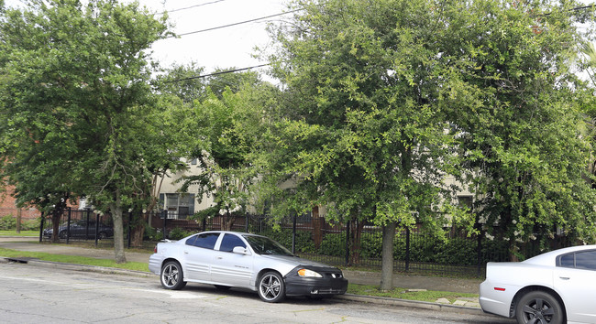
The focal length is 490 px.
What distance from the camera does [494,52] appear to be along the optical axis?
11477 millimetres

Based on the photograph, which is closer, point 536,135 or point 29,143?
point 536,135

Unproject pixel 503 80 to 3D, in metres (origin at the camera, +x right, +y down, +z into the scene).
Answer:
(4.78, -1.90, 11.41)

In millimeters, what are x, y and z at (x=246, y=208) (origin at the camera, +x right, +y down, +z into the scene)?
(-2554, 2283, 24234)

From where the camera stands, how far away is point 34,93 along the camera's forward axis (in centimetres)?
1509

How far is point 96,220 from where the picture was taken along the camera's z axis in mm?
25969

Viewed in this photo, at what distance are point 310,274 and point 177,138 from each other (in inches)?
385

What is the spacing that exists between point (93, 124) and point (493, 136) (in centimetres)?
1326

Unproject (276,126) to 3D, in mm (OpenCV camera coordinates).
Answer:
(-536, -877, 12219)

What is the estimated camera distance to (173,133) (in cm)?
1830

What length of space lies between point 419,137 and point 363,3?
3575 millimetres

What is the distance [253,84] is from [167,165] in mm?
5633

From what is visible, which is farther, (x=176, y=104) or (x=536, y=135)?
(x=176, y=104)

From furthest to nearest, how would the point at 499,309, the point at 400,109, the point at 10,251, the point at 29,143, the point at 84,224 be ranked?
1. the point at 84,224
2. the point at 10,251
3. the point at 29,143
4. the point at 400,109
5. the point at 499,309

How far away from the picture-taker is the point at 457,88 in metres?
10.2

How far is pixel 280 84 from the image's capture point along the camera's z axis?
14.3 m

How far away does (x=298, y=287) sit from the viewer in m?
10.3

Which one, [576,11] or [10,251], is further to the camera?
[10,251]

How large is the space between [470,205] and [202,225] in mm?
12367

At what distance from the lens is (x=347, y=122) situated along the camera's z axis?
38.9 feet

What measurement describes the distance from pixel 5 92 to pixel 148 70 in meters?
4.40

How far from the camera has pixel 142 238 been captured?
2488 centimetres

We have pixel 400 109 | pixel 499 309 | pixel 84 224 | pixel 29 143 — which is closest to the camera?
pixel 499 309
